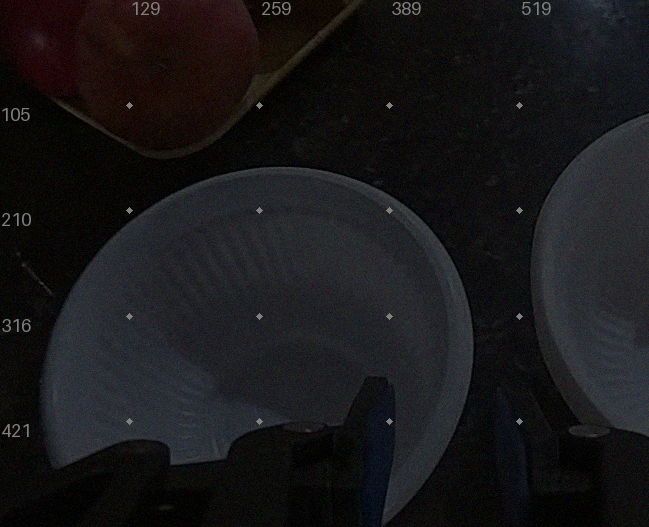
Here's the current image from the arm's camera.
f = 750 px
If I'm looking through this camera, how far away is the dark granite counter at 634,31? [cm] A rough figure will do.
approx. 33 cm
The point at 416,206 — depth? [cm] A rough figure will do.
approx. 30 cm
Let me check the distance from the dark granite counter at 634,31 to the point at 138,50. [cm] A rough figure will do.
approx. 23 cm
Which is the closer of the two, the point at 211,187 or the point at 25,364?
the point at 211,187
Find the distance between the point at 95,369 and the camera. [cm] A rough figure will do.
approx. 23 cm
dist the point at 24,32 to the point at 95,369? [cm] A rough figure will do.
approx. 19 cm
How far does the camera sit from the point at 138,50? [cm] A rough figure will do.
approx. 29 cm
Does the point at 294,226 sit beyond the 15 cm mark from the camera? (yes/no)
yes
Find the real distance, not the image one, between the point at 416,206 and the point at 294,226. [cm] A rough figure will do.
approx. 7 cm
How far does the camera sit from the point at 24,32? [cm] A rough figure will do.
approx. 33 cm
